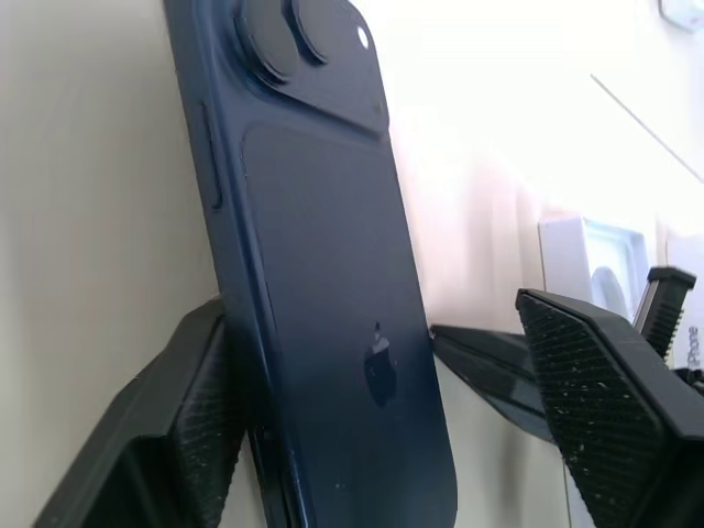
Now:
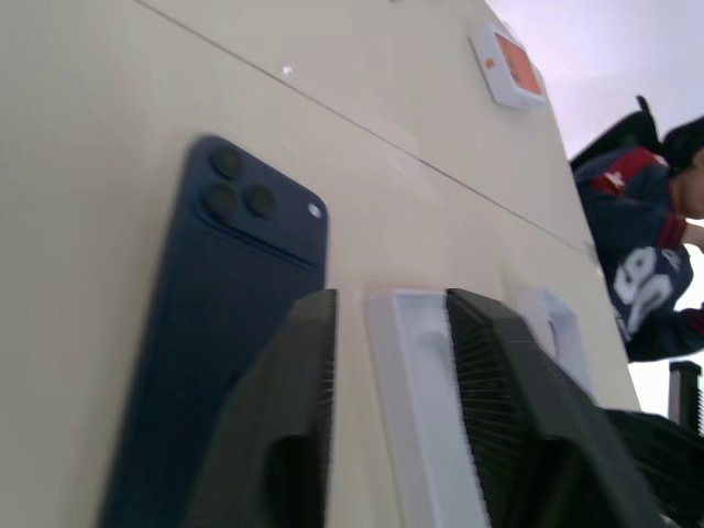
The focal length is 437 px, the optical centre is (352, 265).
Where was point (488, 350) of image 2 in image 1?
on the gripper
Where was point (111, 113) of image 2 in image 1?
out of view
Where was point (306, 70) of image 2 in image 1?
out of view
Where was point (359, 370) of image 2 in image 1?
hidden
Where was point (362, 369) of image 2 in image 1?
hidden
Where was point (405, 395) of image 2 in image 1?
hidden
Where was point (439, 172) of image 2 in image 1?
[606, 96]
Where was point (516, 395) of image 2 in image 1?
on the gripper
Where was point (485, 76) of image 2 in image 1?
out of view
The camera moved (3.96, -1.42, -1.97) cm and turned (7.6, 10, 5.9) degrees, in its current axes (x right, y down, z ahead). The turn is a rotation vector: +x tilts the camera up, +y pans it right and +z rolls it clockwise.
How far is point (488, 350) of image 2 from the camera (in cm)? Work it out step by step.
Match in image 1: it moves with the camera, so can't triangulate
Estimated depth ~ 7.5 cm
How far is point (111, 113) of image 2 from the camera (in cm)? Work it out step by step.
Match in image 1: out of view, so can't triangulate
Estimated depth ~ 15.6 cm
